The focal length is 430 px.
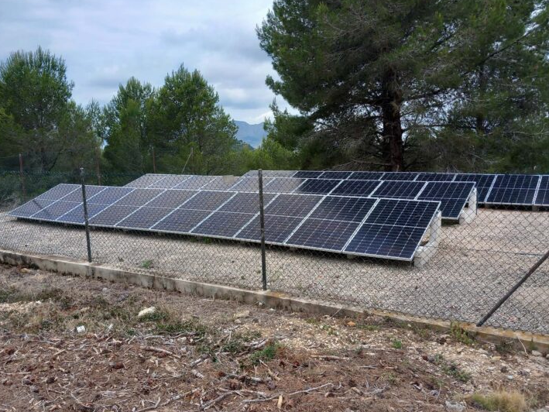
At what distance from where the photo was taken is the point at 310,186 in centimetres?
1007

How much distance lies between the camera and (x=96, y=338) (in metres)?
3.91

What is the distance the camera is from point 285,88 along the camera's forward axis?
14.0m

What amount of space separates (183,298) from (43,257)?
299 cm

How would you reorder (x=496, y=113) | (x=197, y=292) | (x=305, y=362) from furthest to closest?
(x=496, y=113) → (x=197, y=292) → (x=305, y=362)

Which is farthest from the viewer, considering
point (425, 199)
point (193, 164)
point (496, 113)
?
point (193, 164)

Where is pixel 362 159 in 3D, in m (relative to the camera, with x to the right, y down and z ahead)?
(3.25, -1.73, 15.67)

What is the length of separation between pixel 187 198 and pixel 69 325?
4708 millimetres

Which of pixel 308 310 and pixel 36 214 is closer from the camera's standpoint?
pixel 308 310

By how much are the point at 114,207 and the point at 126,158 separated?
10700 millimetres

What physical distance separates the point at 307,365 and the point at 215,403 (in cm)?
79

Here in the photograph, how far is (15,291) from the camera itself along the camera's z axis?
5478 millimetres

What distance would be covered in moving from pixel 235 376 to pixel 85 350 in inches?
56.6

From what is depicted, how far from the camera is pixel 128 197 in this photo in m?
9.59

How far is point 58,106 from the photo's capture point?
682 inches

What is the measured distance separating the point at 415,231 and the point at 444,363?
2.88 m

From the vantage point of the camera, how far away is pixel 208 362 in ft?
11.2

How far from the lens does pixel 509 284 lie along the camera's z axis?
5.07 meters

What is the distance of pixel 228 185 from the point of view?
417 inches

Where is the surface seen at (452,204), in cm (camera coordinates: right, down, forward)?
(346, -4, 825)

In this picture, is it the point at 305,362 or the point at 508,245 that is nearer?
the point at 305,362

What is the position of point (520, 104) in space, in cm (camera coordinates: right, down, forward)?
(810, -335, 1394)
